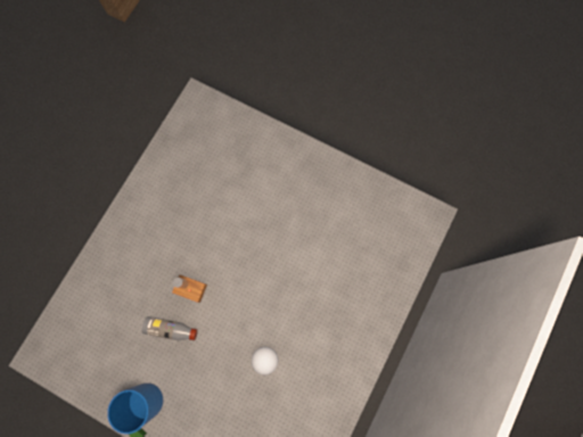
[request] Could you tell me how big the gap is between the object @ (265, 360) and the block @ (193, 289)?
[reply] 192 mm
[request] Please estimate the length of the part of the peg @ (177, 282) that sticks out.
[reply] 62 mm
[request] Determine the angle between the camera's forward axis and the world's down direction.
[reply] 12°
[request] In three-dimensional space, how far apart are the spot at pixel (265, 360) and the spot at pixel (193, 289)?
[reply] 259 mm
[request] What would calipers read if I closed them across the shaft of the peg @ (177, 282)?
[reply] 24 mm
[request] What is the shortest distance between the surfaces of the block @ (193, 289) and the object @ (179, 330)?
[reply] 61 mm
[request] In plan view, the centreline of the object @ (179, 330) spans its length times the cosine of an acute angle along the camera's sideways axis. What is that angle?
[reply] 11°
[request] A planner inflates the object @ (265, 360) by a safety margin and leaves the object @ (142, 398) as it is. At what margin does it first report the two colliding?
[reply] 239 mm
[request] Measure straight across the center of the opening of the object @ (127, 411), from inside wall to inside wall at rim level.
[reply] 86 mm
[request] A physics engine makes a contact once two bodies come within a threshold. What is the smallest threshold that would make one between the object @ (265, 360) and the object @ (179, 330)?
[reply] 153 mm
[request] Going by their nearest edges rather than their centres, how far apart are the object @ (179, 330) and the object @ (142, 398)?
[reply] 116 mm
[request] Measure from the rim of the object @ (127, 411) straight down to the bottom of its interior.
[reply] 118 mm
